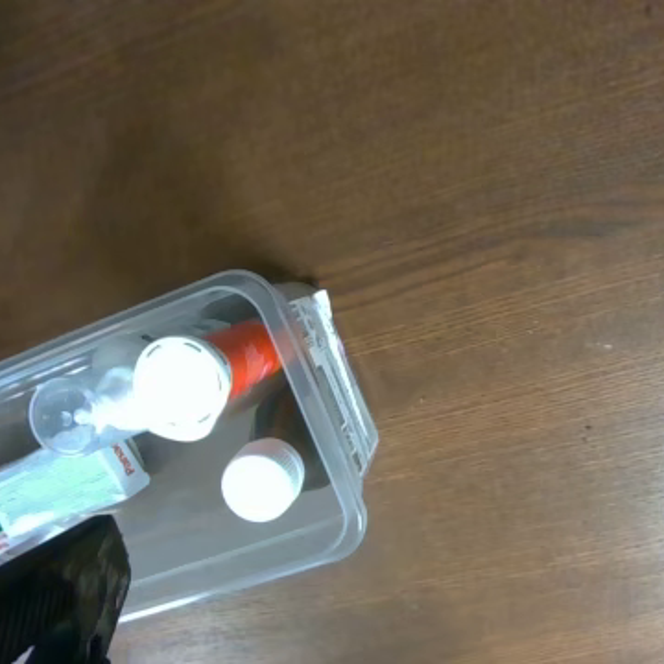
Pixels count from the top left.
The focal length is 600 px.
What does the white cap at (264, 471) measure across, in cm?
3.4
distance camera the white cap at (264, 471)
(Unit: cm)
24.0
